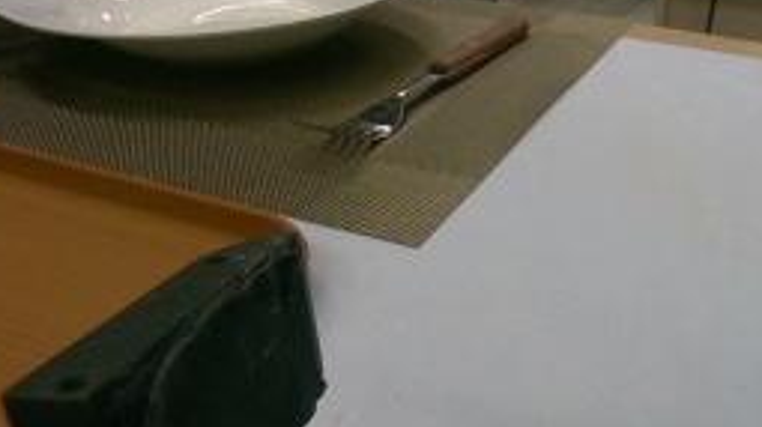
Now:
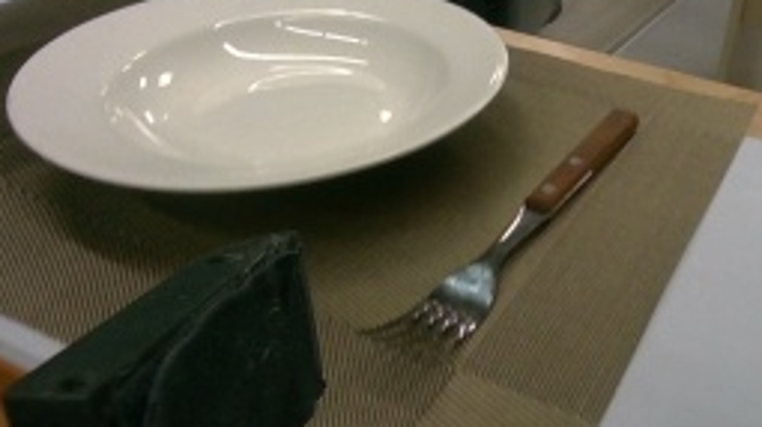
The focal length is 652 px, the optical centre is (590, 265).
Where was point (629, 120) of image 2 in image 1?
[521, 23]
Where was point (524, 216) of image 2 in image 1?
[428, 76]
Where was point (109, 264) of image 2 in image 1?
[77, 113]
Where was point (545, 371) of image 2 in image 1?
[440, 157]
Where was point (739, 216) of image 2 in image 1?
[609, 78]
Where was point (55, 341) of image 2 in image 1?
[35, 151]
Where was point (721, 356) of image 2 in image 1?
[583, 147]
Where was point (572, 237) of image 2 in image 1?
[469, 91]
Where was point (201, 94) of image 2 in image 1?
[152, 13]
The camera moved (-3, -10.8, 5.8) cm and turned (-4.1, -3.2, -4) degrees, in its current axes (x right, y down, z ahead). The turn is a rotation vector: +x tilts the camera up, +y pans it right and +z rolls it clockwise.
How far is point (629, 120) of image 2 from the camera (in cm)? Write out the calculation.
Match in image 1: (521, 23)
Lens distortion: small
With the camera's turn undone = (521, 23) rotated by (4.1, 3.2, 4) degrees = (575, -34)
Disparity in y = -34 - 120 = -154 px
Pixels from centre = -34 - 265 = -299 px
Depth = (focal length * move down - pixels from centre * move ahead) / disparity = (652 * (-10.8) - (-299) * 5.8) / (-154) = (-7041.6 - (-1734.2)) / (-154) = -5307.4 / (-154) = 34.5 cm
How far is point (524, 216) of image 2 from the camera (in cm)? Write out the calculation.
Match in image 1: (428, 76)
Lens distortion: small
With the camera's turn undone = (428, 76) rotated by (4.1, 3.2, 4) degrees = (478, 17)
Disparity in y = 17 - 216 = -199 px
Pixels from centre = 17 - 265 = -248 px
Depth = (focal length * move down - pixels from centre * move ahead) / disparity = (652 * (-10.8) - (-248) * 5.8) / (-199) = (-7041.6 - (-1438.4)) / (-199) = -5603.2 / (-199) = 28.2 cm
